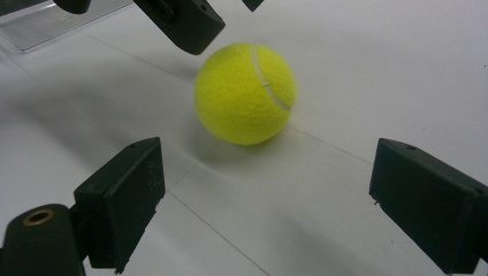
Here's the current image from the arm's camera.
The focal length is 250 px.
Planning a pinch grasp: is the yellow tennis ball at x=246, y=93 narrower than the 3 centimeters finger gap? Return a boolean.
false
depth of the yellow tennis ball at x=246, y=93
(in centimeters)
13.8 centimeters
